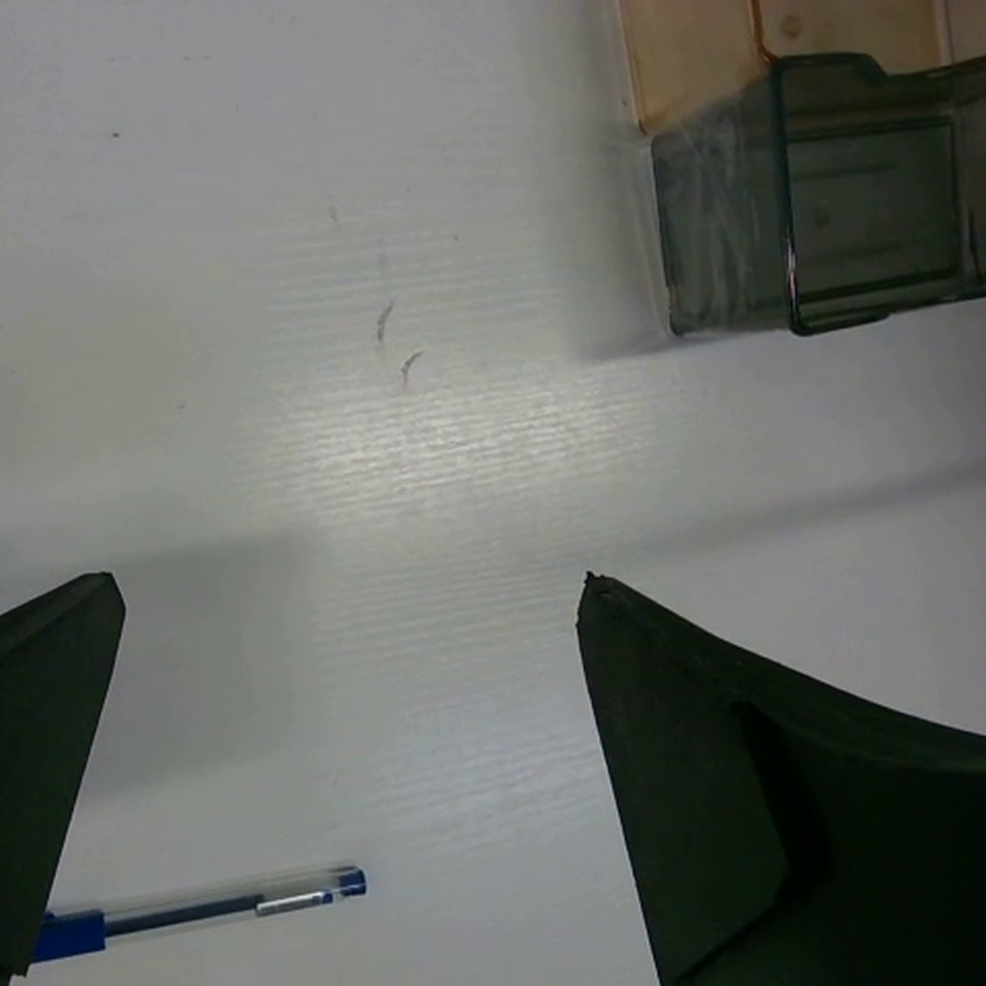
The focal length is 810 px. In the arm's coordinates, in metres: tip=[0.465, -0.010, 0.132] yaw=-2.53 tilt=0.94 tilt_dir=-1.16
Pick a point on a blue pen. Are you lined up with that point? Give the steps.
Blue pen: at (79, 933)
Going straight down, the gripper lands at: (263, 566)
Offset right in the picture ≈ -0.056 m
Offset up in the picture ≈ -0.112 m
Picture right, in the arm's axes = (cos(yaw), sin(yaw)) = (cos(-2.53), sin(-2.53)) = (-0.819, -0.574)
Picture up, in the arm's axes = (-sin(yaw), cos(yaw)) = (0.574, -0.819)
Move = offset right × picture right + offset up × picture up = -0.056 × (-0.819, -0.574) + (-0.112) × (0.574, -0.819) = (-0.018, 0.124) m
Target = tip + move = (0.465, -0.010) + (-0.018, 0.124) = (0.447, 0.114) m
Distance to move = √((-0.018)² + 0.124²) = 0.125 m
Lined up (within 0.02 m)? 0.125 ≥ 0.02, so no
